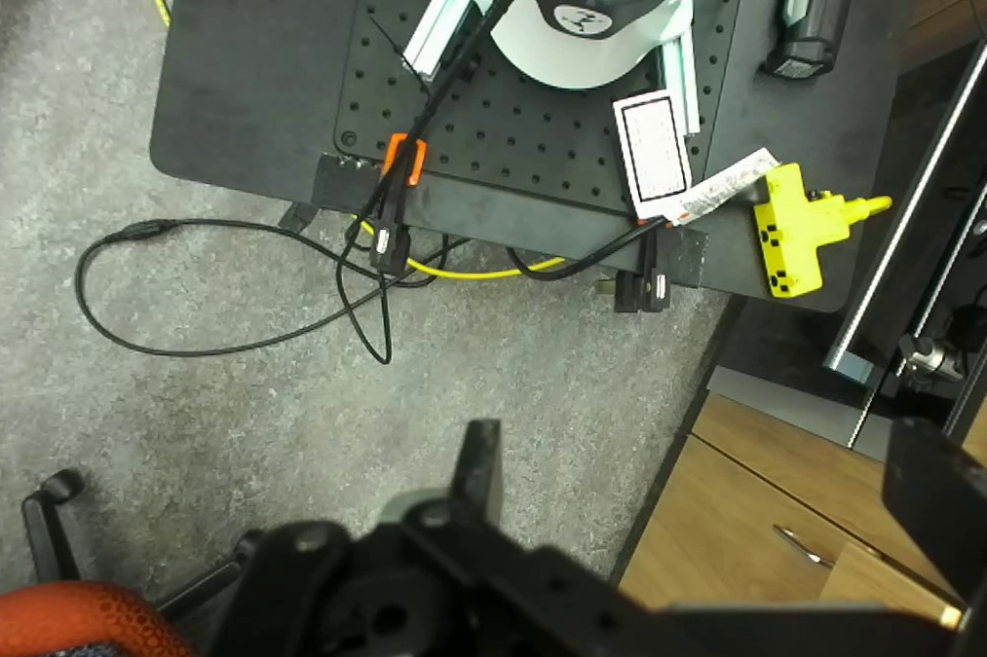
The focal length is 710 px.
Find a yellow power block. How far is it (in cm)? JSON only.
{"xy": [802, 222], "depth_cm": 59.7}
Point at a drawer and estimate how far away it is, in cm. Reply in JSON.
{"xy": [710, 558], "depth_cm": 103.2}
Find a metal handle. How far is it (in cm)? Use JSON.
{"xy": [784, 531], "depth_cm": 86.5}
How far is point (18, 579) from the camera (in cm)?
133.7
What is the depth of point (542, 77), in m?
0.58
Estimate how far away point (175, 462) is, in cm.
134.6
